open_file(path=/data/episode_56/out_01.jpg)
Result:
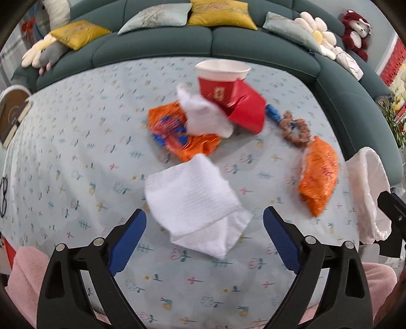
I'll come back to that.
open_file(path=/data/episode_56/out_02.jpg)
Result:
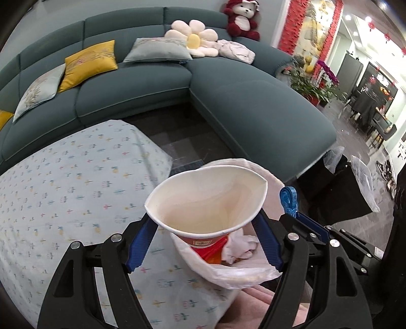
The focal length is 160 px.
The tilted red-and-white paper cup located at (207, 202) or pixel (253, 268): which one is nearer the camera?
The tilted red-and-white paper cup located at (207, 202)
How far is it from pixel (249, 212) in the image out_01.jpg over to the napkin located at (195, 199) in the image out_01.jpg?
Around 0.082 meters
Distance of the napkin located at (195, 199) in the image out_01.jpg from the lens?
Around 0.154 meters
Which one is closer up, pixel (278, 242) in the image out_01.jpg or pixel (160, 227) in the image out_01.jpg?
Pixel (278, 242) in the image out_01.jpg
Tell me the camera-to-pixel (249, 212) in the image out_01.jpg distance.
Around 0.192 meters
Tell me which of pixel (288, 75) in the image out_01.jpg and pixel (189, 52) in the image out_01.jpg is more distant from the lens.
Pixel (189, 52) in the image out_01.jpg
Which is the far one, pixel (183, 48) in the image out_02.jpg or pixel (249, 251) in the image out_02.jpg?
Pixel (183, 48) in the image out_02.jpg
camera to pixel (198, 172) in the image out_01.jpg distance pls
Around 0.166 meters
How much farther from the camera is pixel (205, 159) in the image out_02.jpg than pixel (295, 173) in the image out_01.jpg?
0.710 meters
